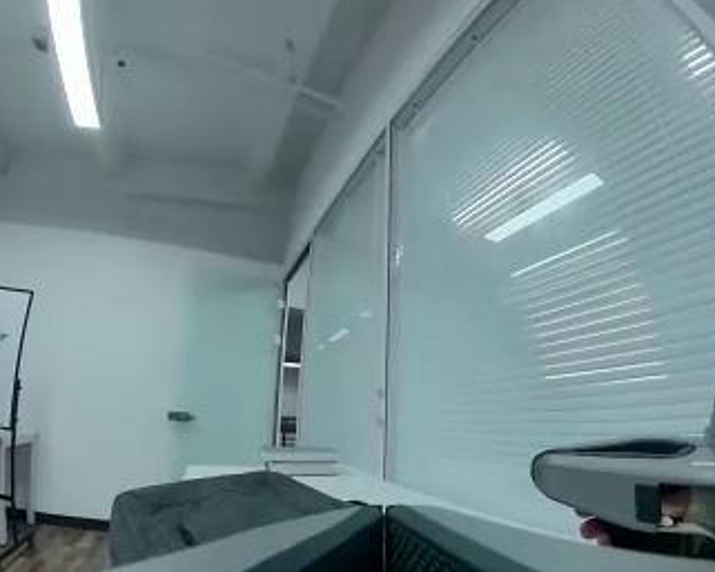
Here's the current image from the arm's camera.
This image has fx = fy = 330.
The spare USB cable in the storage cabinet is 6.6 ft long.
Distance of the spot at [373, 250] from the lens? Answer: about 145.2 centimeters
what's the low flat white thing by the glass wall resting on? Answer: It's resting on the white table.
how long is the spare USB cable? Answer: The spare USB cable is 6.6 ft long.
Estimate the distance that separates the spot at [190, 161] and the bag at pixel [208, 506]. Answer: about 363.9 centimeters
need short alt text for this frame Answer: Office room with glass partition and blinds
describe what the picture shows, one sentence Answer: A low, tilted view of an office with a glass wall backed by blinds, an open glass door, a strip light on the ceiling, and a dark fabric item and a hand holding a grey object in the foreground.
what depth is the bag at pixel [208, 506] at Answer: about 44.3 centimeters
